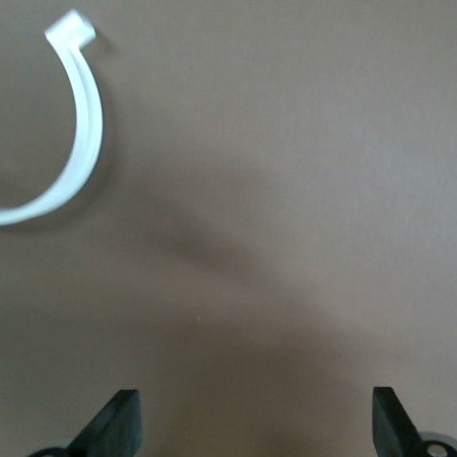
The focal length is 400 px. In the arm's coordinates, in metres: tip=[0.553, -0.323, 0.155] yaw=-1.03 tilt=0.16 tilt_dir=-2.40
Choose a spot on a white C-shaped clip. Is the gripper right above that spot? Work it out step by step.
White C-shaped clip: at (71, 33)
Where the gripper would land: (263, 275)
Gap right in the image ≈ -0.121 m
Gap up in the image ≈ 0.179 m
Image right, in the arm's axes = (cos(yaw), sin(yaw)) = (cos(-1.03), sin(-1.03)) = (0.515, -0.857)
Image up, in the arm's axes = (-sin(yaw), cos(yaw)) = (0.857, 0.515)
Move = gap right * image right + gap up * image up = -0.121 * (0.515, -0.857) + 0.179 * (0.857, 0.515) = (0.091, 0.196) m
New position = tip + move = (0.553, -0.323) + (0.091, 0.196) = (0.644, -0.127) m
Length of the move = sqrt(0.091^2 + 0.196^2) = 0.216 m
Lined up (within 0.02 m)? 0.216 >= 0.02, so no
